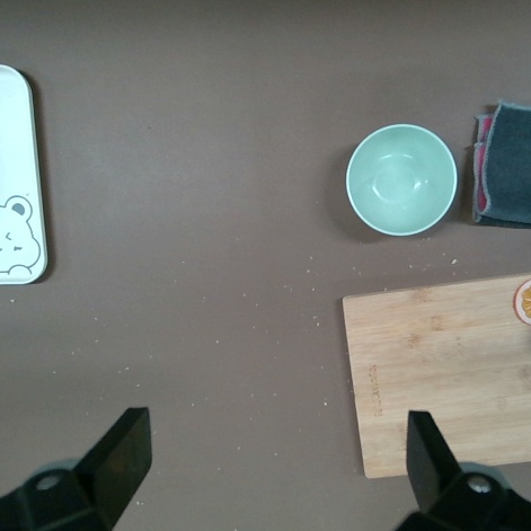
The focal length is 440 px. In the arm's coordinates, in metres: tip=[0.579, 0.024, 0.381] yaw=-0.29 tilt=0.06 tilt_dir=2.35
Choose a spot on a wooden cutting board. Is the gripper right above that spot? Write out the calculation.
Wooden cutting board: at (448, 351)
Spot straight below the gripper: (316, 283)
Error right in the image ≈ 0.160 m
Error up in the image ≈ -0.083 m
Image right, in the arm's axes = (cos(yaw), sin(yaw)) = (cos(-0.29), sin(-0.29)) = (0.958, -0.286)
Image up, in the arm's axes = (-sin(yaw), cos(yaw)) = (0.286, 0.958)
Move = error right × image right + error up × image up = 0.160 × (0.958, -0.286) + (-0.083) × (0.286, 0.958) = (0.130, -0.125) m
Goal = tip + move = (0.579, 0.024) + (0.130, -0.125) = (0.709, -0.101) m
Distance to move = √(0.130² + (-0.125)²) = 0.180 m
Lined up (within 0.02 m)? 0.180 ≥ 0.02, so no
